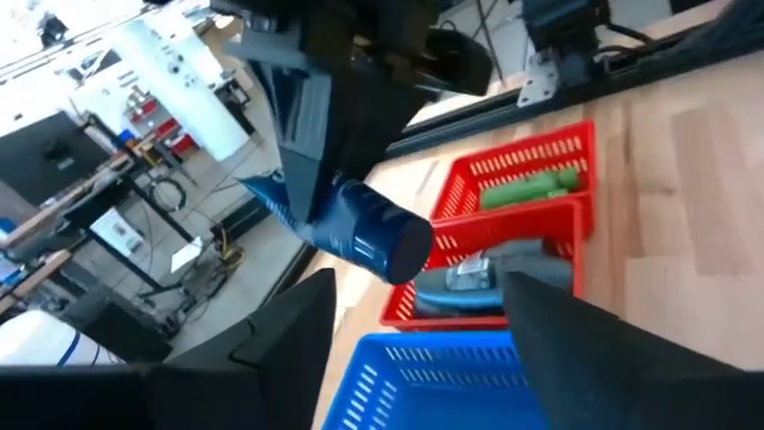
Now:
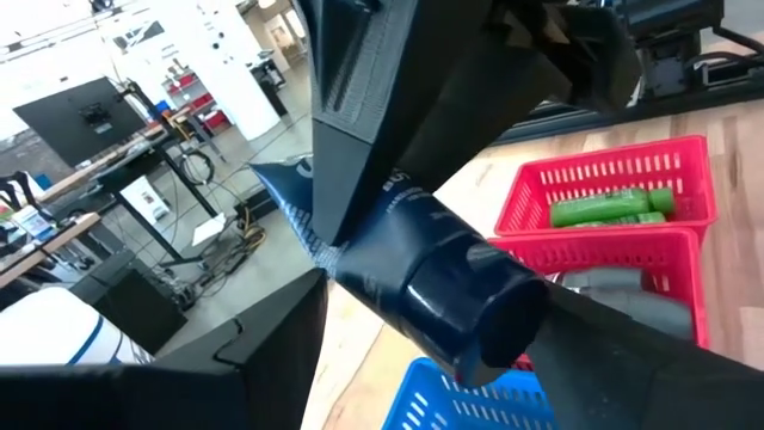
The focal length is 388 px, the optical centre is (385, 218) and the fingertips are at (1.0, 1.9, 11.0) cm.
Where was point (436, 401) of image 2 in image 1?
[384, 371]
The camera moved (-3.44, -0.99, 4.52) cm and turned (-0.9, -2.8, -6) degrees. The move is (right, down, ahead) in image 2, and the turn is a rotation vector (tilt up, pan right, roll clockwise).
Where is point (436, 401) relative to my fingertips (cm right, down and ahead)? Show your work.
Same point in image 1: (384, 371)
Lens distortion: small
Without the rotation = (384, 371) rotated by (0.9, 2.8, 6) degrees = (387, 364)
Disparity in x = 387 - 436 = -49 px
Pixels from centre = 387 - 385 = 2 px
Depth = (focal length · move right - pixels from centre · move ahead) / disparity = (388 · (-3.44) - 2 · 4.52) / (-49) = (-1334.72 - 9.04) / (-49) = -1343.76 / (-49) = 27.4 cm
Right of the camera = (x - centre x) · depth / focal length = (436 - 385) · 27.4 / 388 = 3.6 cm
Down from the camera = (y - centre y) · depth / focal length = (401 - 218) · 27.4 / 388 = 12.9 cm
Offset = (right, down, depth) - fingertips = (3.6, 12.9, 27.4) - (1.0, 1.9, 11.0) = (2.6, 11.0, 16.4) cm
Is that point where the fingertips would close? no
